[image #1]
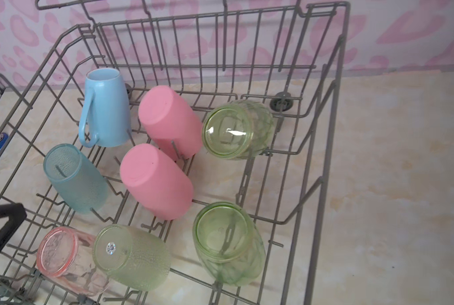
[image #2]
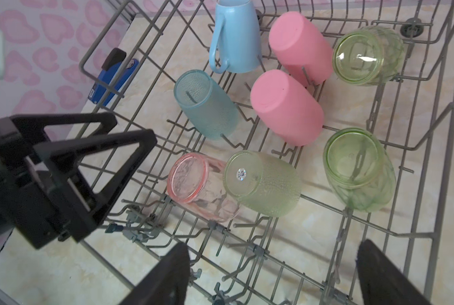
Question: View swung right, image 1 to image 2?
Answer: No.

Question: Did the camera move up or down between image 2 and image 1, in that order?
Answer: Up.

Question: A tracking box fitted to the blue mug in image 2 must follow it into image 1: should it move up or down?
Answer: Down.

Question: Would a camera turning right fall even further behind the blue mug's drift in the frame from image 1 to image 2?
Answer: No.

